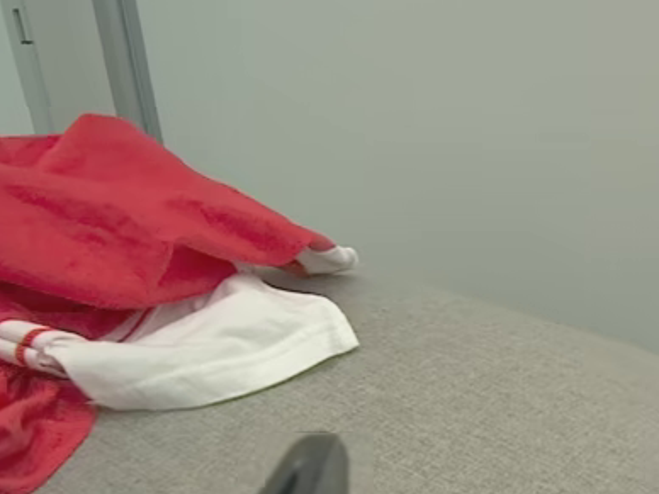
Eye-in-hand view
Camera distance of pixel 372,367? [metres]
0.361
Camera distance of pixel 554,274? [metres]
0.715
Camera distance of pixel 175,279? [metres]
0.389
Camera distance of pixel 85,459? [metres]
0.315
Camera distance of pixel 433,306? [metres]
0.423
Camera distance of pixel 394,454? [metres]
0.296
